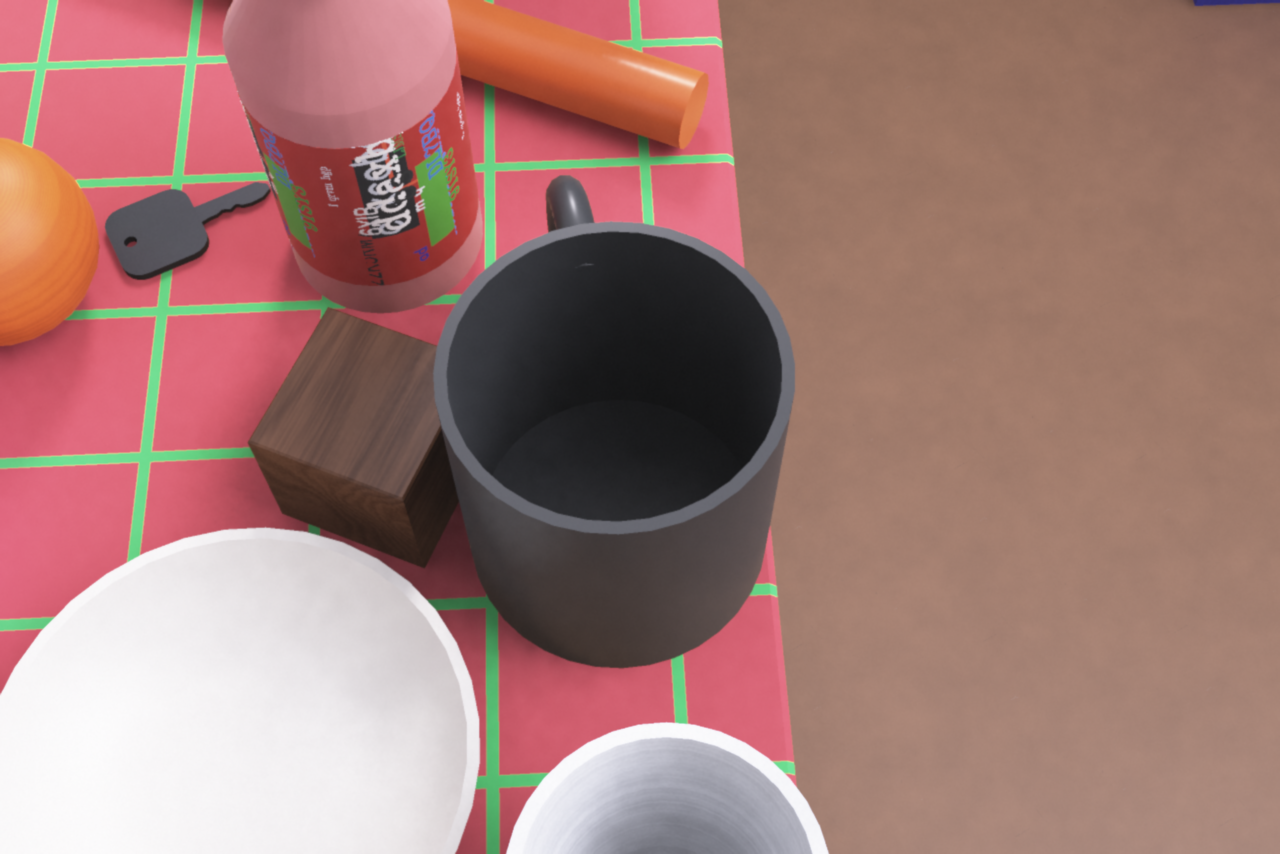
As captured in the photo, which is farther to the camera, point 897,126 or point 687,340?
point 897,126

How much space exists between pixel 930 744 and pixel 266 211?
1019mm

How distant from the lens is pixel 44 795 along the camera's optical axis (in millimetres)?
374

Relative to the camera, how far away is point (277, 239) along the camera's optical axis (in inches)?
18.46

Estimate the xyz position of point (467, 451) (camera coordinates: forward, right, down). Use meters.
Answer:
(0.336, -0.038, 0.005)

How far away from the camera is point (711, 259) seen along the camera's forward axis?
0.36 metres

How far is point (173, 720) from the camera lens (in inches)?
15.45

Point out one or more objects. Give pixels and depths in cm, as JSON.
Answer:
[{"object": "key", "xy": [170, 228], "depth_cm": 46.7}, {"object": "mug", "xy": [617, 431], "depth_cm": 43.3}]

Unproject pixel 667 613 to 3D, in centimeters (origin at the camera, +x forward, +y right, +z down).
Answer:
(37.4, 0.7, 4.6)

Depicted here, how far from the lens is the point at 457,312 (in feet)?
1.16

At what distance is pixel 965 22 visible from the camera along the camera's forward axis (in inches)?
69.22

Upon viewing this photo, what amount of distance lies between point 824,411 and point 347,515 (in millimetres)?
1142

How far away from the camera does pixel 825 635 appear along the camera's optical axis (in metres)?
1.40

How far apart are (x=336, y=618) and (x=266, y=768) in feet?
0.14

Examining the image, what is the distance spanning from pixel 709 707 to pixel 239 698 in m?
0.12

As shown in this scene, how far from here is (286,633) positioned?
401 millimetres

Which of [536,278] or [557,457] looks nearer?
[536,278]

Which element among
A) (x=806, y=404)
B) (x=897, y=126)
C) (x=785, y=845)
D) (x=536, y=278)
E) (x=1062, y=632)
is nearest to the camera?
(x=785, y=845)
